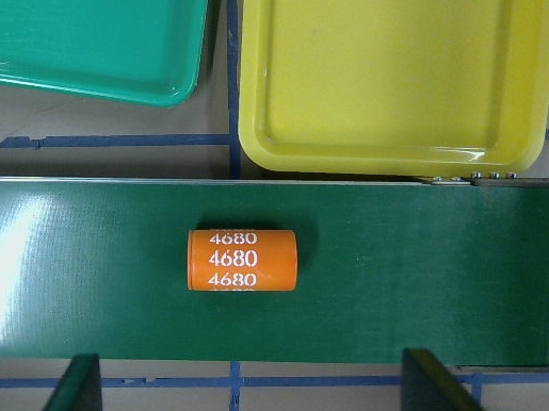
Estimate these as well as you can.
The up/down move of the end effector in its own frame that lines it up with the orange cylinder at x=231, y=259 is 21 mm down.
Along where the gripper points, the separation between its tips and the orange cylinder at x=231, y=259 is 205 mm.
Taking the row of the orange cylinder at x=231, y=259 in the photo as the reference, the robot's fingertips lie below it.
